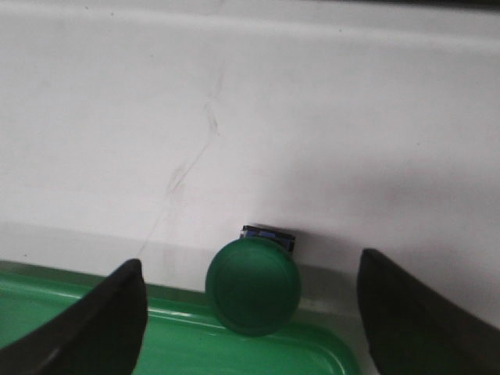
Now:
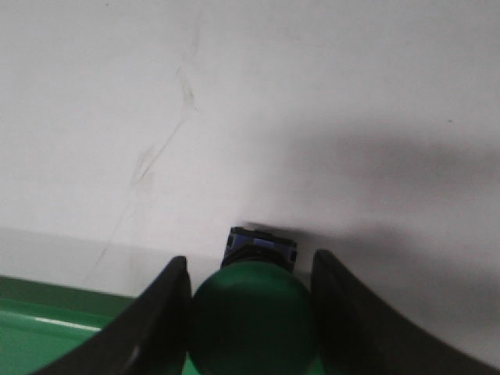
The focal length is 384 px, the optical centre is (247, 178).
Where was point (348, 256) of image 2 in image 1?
[339, 252]
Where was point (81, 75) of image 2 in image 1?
[130, 109]
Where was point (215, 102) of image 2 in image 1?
[233, 130]
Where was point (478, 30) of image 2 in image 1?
[437, 75]
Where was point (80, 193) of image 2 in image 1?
[126, 200]
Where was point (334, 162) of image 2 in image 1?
[327, 177]
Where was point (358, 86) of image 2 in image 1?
[345, 117]
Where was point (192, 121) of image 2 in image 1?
[215, 144]
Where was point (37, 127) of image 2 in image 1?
[93, 149]
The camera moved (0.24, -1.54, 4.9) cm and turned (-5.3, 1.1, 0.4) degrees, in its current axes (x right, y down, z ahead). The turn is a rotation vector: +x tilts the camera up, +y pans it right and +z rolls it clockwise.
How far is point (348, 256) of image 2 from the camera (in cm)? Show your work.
In image 1: (339, 252)
Lens distortion: small
With the camera's turn undone = (339, 252) rotated by (5.3, -1.1, -0.4) degrees = (330, 215)
Parallax in y = 215 - 256 = -41 px
Pixels from centre = 215 - 178 = 37 px
Depth = (focal length × move down - pixels from centre × move ahead) / parallax = (384 × (-1.54) - 37 × 4.9) / (-41) = (-591.36 - 181.3) / (-41) = -772.66 / (-41) = 18.8 cm
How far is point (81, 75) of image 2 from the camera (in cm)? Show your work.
In image 1: (130, 109)
Lens distortion: small
With the camera's turn undone = (130, 109) rotated by (5.3, -1.1, -0.4) degrees = (119, 72)
Parallax in x = 119 - 81 = 38 px
Pixels from centre = 119 - 247 = -128 px
Depth = (focal length × move right - pixels from centre × move ahead) / parallax = (384 × 0.24 - (-128) × 4.9) / 38 = (92.16 - (-627.2)) / 38 = 719.36 / 38 = 18.9 cm
